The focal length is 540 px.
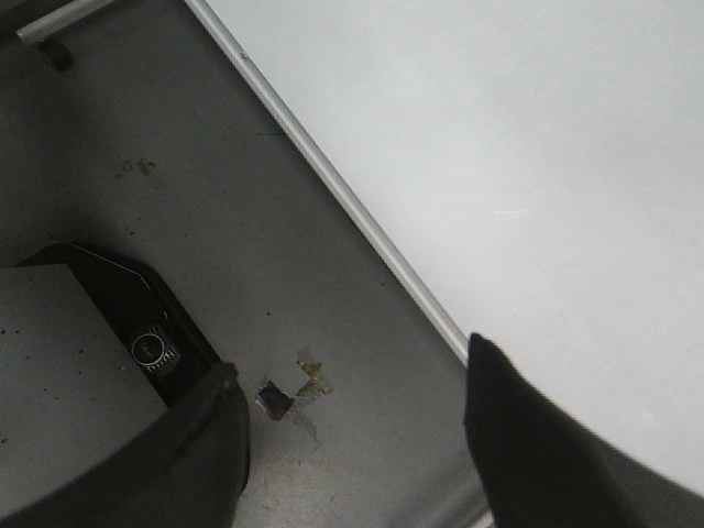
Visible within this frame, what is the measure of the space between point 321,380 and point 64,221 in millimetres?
575

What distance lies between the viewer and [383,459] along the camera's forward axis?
1023mm

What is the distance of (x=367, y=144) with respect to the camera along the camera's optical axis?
0.398 m

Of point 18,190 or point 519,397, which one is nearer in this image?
point 519,397

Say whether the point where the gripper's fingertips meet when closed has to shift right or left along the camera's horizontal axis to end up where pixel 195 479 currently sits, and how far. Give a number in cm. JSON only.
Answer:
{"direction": "left", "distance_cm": 2.6}

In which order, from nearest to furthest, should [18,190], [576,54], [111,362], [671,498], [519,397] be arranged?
1. [671,498]
2. [519,397]
3. [576,54]
4. [111,362]
5. [18,190]

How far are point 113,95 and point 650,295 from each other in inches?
42.50

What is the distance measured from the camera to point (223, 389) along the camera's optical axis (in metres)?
0.097

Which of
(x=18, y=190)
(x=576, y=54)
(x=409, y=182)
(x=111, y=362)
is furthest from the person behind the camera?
(x=18, y=190)

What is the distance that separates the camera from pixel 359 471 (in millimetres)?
1013

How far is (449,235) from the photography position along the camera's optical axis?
1.257 feet

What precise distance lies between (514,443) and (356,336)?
987mm

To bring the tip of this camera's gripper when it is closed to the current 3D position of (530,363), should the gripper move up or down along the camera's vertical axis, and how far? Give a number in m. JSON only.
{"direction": "down", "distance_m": 0.047}

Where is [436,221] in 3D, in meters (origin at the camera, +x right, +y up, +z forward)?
(0.062, 0.021, 0.386)

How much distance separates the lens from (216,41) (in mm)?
451

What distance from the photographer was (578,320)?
1.133 ft

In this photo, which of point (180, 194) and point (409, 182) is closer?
point (409, 182)

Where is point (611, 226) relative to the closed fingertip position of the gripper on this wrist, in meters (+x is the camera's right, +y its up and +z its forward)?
(0.146, 0.046, 0.193)

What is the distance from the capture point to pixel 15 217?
1024mm

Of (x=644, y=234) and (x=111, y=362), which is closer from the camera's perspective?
(x=644, y=234)

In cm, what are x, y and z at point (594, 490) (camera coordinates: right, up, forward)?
(3.0, -2.9, 6.6)

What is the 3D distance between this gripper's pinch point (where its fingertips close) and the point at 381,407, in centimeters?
96.5

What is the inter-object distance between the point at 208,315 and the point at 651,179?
2.887 ft

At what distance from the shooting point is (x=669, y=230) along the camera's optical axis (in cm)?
29.1

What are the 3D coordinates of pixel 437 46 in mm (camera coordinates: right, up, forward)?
(54, 126, 335)

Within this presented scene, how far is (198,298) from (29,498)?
0.561 m

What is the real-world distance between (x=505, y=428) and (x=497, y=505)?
0.055 ft
